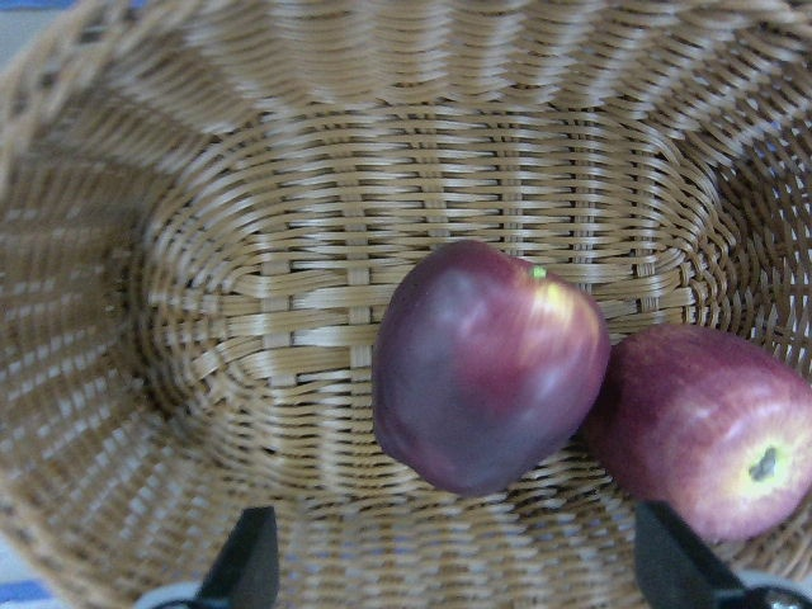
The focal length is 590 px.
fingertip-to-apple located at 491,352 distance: 0.048 m
